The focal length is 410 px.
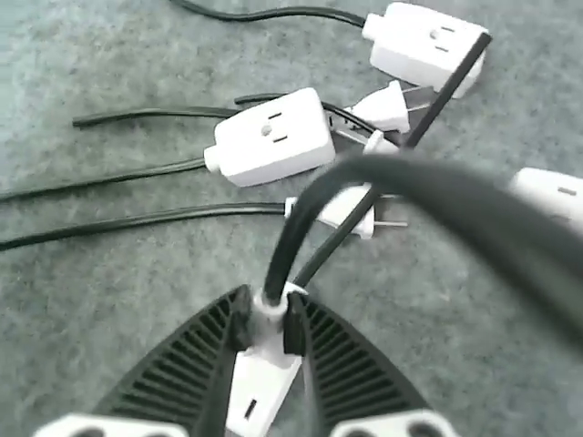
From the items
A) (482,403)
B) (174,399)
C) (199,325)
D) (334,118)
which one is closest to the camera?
(174,399)

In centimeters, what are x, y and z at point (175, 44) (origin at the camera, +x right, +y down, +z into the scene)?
(-5.4, -8.2, 19.9)

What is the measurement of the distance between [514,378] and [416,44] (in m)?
0.138

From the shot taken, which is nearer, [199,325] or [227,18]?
[199,325]

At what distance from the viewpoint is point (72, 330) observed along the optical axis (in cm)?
17.2

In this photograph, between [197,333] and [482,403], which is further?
[482,403]

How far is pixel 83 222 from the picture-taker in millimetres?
182

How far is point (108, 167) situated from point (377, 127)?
12.1 centimetres

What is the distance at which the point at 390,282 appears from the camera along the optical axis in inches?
6.48

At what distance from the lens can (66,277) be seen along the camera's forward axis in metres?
0.178

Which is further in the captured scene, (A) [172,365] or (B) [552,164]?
(B) [552,164]

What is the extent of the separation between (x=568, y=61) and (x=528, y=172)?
0.065 m

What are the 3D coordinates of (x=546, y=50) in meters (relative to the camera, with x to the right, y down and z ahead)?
(0.113, -0.072, 0.180)

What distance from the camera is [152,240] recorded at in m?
0.178

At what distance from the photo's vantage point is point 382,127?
17.8cm

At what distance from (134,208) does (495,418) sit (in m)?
0.166

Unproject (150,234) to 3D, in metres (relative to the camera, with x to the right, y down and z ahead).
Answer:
(-0.059, 0.009, 0.179)

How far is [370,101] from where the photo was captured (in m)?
0.177

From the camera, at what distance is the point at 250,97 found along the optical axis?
0.616 ft

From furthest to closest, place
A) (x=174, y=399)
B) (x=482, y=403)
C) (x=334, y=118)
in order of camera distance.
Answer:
(x=334, y=118), (x=482, y=403), (x=174, y=399)

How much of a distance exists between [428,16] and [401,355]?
14.1 centimetres

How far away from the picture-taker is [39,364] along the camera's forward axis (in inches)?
6.69

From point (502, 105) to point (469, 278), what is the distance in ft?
0.247
